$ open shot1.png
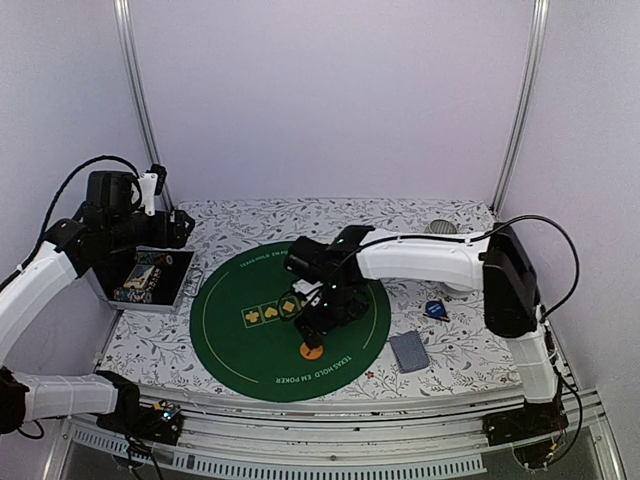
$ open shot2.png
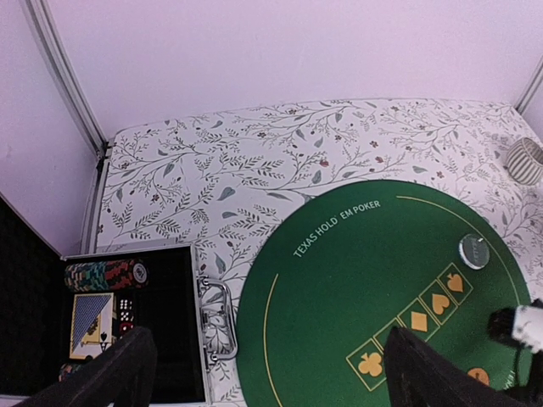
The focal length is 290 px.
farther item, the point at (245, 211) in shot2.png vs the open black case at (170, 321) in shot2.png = the point at (245, 211) in shot2.png
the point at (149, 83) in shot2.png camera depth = 47.3 centimetres
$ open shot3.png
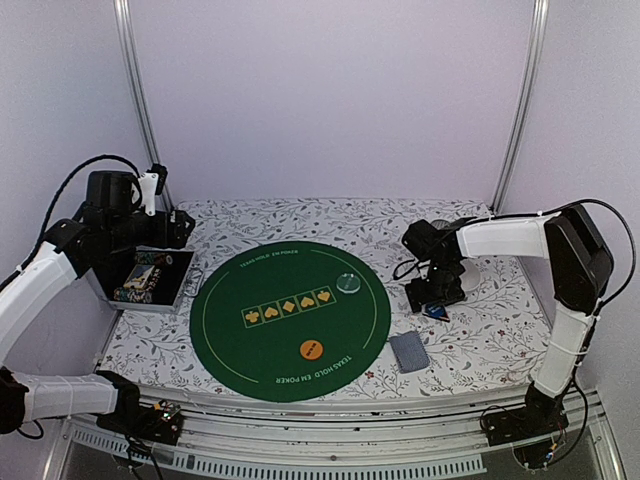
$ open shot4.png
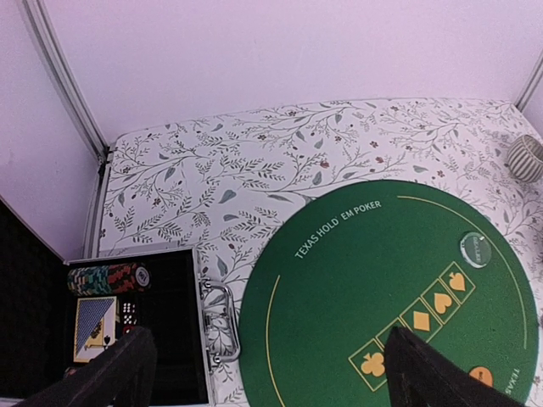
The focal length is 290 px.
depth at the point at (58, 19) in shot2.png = 31.8 centimetres
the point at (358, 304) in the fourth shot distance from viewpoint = 35.0 centimetres
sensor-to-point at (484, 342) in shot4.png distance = 30.1 centimetres
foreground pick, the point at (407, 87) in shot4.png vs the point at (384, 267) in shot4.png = the point at (384, 267) in shot4.png
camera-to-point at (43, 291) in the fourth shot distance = 29.0 centimetres
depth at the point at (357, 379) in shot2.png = 29.5 centimetres
